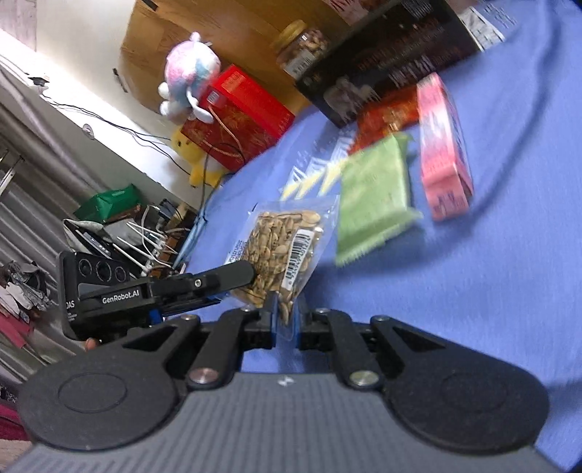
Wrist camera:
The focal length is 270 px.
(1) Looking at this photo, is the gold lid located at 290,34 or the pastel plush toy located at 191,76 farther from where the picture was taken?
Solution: The pastel plush toy is deeper.
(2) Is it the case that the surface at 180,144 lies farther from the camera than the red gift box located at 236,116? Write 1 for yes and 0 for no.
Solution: 1
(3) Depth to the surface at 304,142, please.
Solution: I'd say 39 cm.
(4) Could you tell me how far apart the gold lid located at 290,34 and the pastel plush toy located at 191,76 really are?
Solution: It's about 21 cm.
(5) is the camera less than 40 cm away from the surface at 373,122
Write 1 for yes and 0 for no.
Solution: 1
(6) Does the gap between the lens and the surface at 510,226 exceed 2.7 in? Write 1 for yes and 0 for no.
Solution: 1
